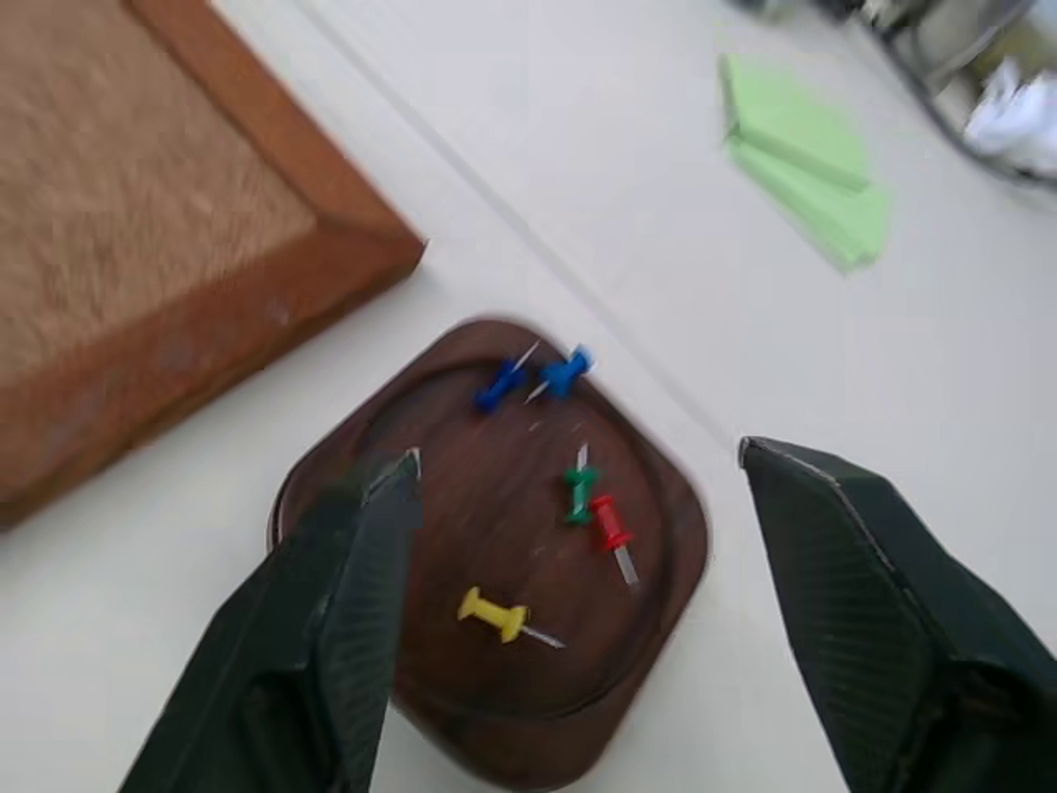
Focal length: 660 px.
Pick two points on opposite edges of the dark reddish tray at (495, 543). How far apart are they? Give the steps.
True size: about 9.8 cm
Endpoints: (364, 406), (637, 691)
Size in the image = sqrt((637 - 364)^2 + (691 - 406)^2) = 395 px
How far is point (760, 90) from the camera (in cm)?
32.2
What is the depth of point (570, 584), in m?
0.162
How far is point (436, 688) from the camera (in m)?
0.143
